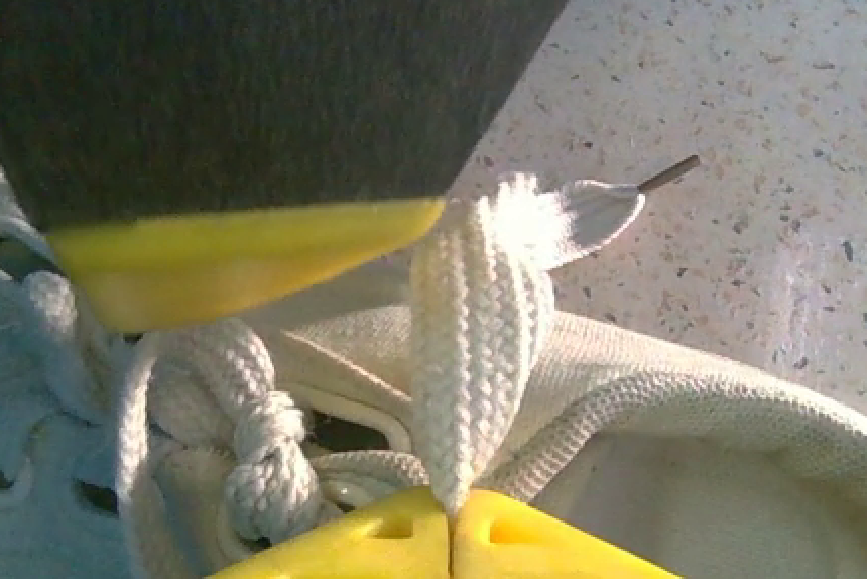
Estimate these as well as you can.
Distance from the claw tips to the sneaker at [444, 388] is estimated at 1.9 centimetres.
